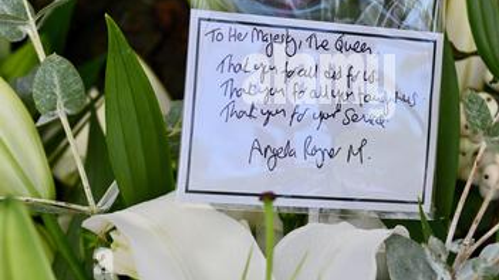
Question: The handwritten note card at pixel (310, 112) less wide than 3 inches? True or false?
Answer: false

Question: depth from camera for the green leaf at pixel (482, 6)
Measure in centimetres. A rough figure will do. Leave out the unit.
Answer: 55

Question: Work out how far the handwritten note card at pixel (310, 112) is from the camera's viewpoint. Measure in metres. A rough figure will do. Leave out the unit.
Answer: 0.54

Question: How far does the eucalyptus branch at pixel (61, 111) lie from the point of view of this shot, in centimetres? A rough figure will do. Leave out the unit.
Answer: 53

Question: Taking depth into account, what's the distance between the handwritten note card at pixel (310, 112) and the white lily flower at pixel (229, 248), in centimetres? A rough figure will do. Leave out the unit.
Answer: 7

